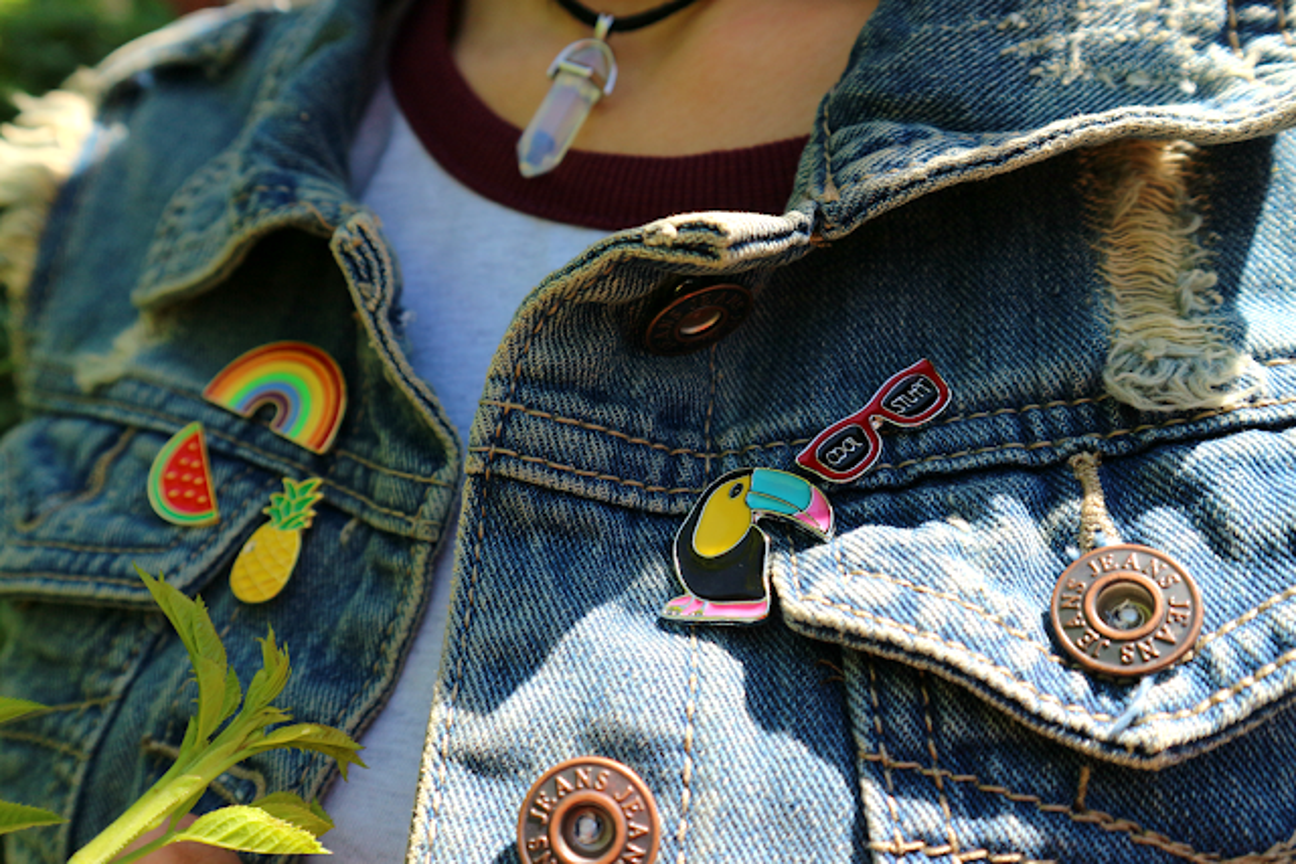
- What distance is the quartz crystal pendant seen at (568,100) from the camera at? Use centimetres.
- 20.0 cm
- How far off is the green leaf seen at (197,648) from the watermelon slice pin seen at (183,480)? Use centimetres.
- 6.5 cm
- How long would a straight line from the pineapple enamel pin seen at (276,543) to the quartz crystal pendant seen at (568,100) be? Use centimetres.
- 8.7 cm
- Tell me the distance from the viewpoint to the green leaf seen at (197,648). Use centimetres.
- 13.6 cm
- Where along the depth axis is the spot at pixel (1086,276), counting from the camera? Use centimetres.
- 15.8 cm
- So which is further, the spot at pixel (126,251) or the watermelon slice pin seen at (183,480)?
- The spot at pixel (126,251)
